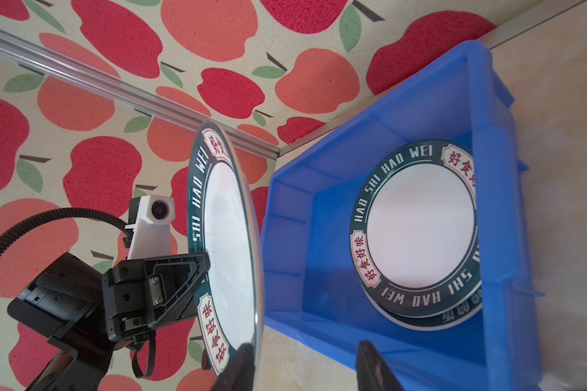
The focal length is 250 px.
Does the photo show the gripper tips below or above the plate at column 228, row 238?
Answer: below
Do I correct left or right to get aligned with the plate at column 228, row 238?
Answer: left
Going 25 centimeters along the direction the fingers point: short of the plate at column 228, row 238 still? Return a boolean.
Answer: false
